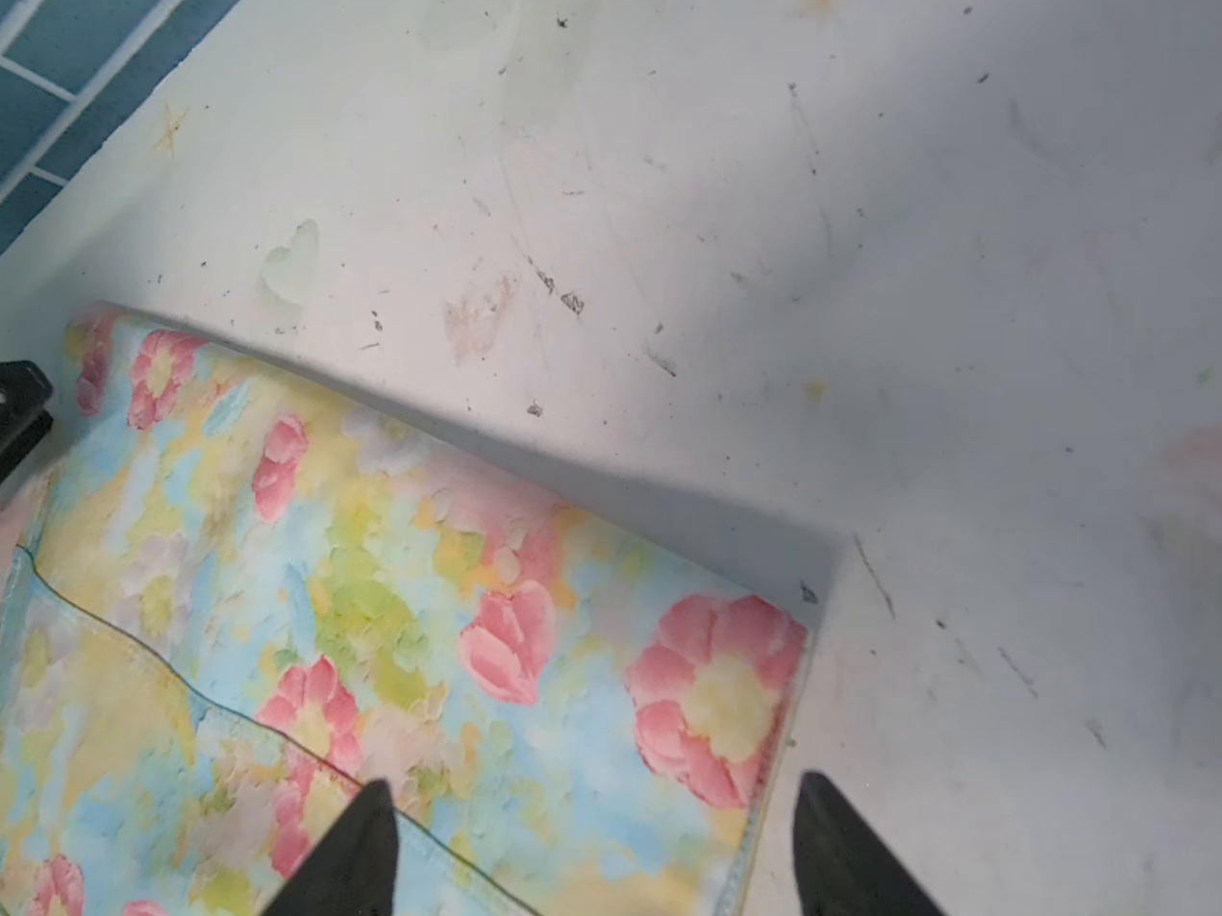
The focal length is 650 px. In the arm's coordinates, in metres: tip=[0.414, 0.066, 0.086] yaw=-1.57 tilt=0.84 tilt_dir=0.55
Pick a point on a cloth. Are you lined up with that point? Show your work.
Cloth: at (303, 606)
Spot straight below the gripper: (712, 732)
Error right in the image ≈ -0.139 m
Error up in the image ≈ 0.024 m
Image right, in the arm's axes = (cos(yaw), sin(yaw)) = (cos(-1.57), sin(-1.57)) = (0.001, -1.000)
Image up, in the arm's axes = (-sin(yaw), cos(yaw)) = (1.000, 0.001)
Move = error right × image right + error up × image up = -0.139 × (0.001, -1.000) + 0.024 × (1.000, 0.001) = (0.024, 0.139) m
Target = tip + move = (0.414, 0.066) + (0.024, 0.139) = (0.438, 0.205) m
Length of the move = √(0.024² + 0.139²) = 0.141 m
Lined up (within 0.02 m)? 0.141 ≥ 0.02, so no
